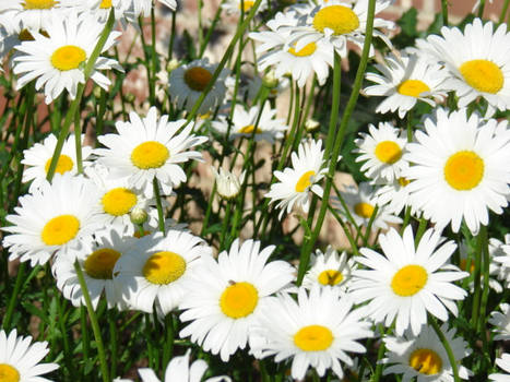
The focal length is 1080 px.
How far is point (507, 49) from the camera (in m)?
0.506
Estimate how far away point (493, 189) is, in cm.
45.1
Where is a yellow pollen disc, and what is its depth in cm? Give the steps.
Pixel: (335, 20)
Edges: (313, 19), (358, 21)
Span in the image = √((358 - 313)² + (21 - 19)²) = 45 px
True span ≈ 2.1 cm
Distance from the camera = focal length · true span / span in the image = 1080 · 2.1 / 45 = 50.4 cm
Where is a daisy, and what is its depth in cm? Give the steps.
Pixel: (230, 296)
Edges: (196, 342), (270, 246)
Span in the image = √((270 - 196)² + (342 - 246)²) = 121 px
True span ≈ 5.2 cm
Distance from the camera = focal length · true span / span in the image = 1080 · 5.2 / 121 = 46.4 cm
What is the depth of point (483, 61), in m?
0.499
